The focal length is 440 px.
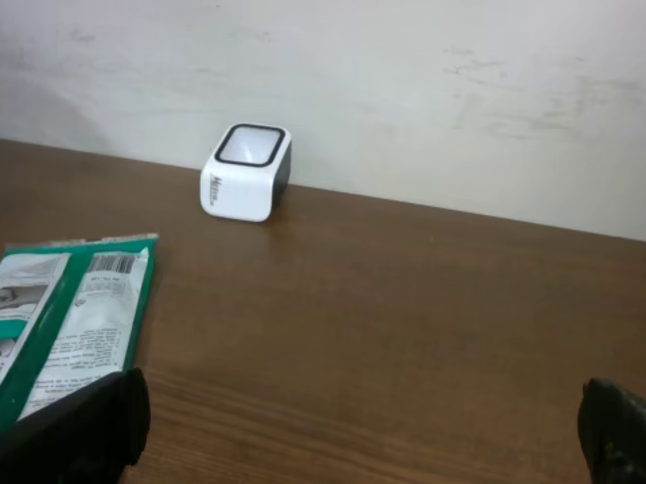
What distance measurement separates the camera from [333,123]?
0.61m

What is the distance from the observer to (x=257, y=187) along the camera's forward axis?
52.8 cm

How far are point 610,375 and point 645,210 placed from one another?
31.0 cm

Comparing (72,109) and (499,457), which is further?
(72,109)

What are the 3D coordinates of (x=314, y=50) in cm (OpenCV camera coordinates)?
(-1.0, -24.9, 56.8)

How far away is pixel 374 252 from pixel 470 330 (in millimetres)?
152

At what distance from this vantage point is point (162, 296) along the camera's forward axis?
0.41 m

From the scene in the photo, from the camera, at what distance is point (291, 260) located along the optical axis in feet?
1.56

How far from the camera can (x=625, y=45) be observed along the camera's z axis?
1.513 feet

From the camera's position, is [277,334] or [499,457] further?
[277,334]

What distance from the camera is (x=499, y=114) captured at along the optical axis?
0.54 metres

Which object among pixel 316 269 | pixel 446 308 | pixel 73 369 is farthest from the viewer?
pixel 316 269

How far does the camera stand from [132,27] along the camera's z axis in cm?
62.5

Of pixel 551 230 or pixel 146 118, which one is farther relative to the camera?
pixel 146 118

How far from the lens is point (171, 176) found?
0.67 m

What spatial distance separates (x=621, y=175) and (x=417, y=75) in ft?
0.95

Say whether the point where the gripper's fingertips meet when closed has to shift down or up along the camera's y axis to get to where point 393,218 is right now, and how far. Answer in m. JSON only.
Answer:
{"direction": "up", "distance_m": 0.066}

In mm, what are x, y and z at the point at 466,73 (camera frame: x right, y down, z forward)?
(177, -208, 526)

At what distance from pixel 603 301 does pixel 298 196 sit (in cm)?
39.9

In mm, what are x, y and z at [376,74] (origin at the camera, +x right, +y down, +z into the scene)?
(70, -216, 559)

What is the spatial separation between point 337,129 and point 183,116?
9.35 inches

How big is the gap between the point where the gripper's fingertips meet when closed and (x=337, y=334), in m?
0.28

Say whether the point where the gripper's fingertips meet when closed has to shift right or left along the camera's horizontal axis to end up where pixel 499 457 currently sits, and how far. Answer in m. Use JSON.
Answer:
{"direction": "right", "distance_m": 0.108}

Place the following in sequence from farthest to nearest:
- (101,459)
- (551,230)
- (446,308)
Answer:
1. (551,230)
2. (446,308)
3. (101,459)

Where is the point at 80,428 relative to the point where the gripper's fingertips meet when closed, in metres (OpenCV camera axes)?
(-0.049, -0.002, -0.016)

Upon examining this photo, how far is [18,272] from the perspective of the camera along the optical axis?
395 millimetres

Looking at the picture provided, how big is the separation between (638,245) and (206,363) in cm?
55.4
